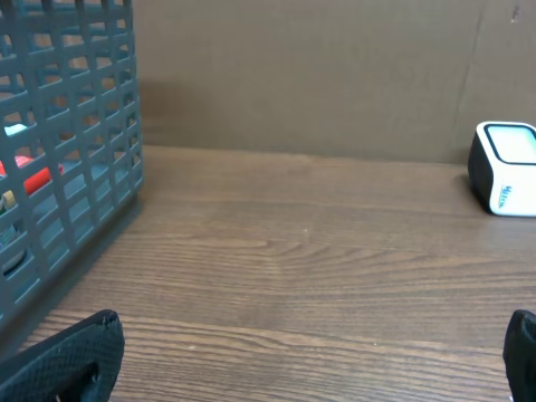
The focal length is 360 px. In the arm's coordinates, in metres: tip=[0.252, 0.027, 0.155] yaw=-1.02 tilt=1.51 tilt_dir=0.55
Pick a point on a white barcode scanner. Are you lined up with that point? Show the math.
White barcode scanner: at (516, 176)
Going straight down, the gripper lands: below the image
Gap right in the image ≈ 0.257 m
Gap up in the image ≈ 0.331 m
Image right, in the arm's axes = (cos(yaw), sin(yaw)) = (cos(-1.02), sin(-1.02)) = (0.523, -0.852)
Image up, in the arm's axes = (-sin(yaw), cos(yaw)) = (0.852, 0.523)
Move = gap right × image right + gap up × image up = 0.257 × (0.523, -0.852) + 0.331 × (0.852, 0.523) = (0.416, -0.046) m
Goal = tip + move = (0.252, 0.027) + (0.416, -0.046) = (0.668, -0.019) m
Distance to move = √(0.416² + (-0.046)²) = 0.419 m
Lined up (within 0.02 m)? 0.419 ≥ 0.02, so no
